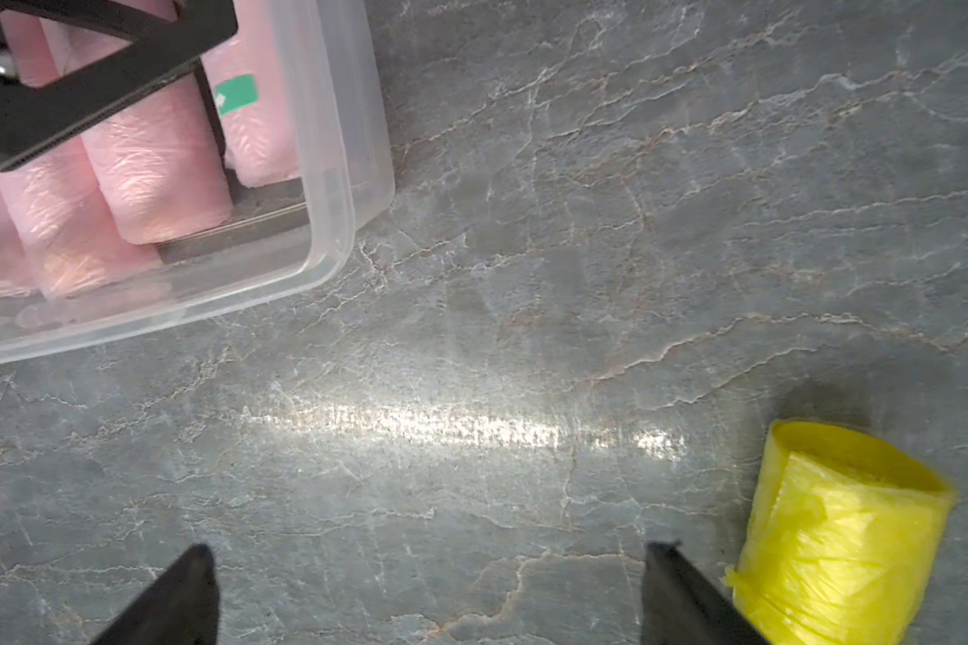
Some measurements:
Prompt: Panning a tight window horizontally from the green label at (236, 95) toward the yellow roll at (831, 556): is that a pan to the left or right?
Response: right

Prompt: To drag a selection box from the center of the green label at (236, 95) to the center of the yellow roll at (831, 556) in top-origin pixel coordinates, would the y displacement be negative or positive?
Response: positive

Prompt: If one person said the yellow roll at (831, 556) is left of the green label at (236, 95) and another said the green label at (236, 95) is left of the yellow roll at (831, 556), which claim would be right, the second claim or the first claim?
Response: the second claim

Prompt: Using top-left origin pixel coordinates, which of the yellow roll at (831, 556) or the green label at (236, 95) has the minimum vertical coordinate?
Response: the green label

